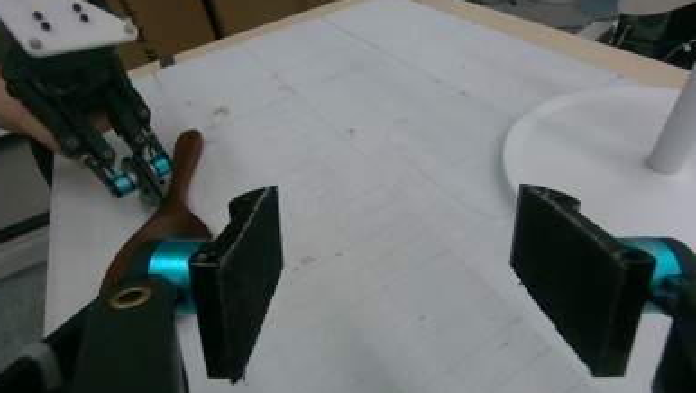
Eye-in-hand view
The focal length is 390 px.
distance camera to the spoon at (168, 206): 296 mm.
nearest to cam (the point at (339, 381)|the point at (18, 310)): The point at (339, 381).
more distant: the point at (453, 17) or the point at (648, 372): The point at (453, 17).
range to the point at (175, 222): 279 mm.
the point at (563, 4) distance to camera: 2136 mm.
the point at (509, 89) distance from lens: 374 mm.
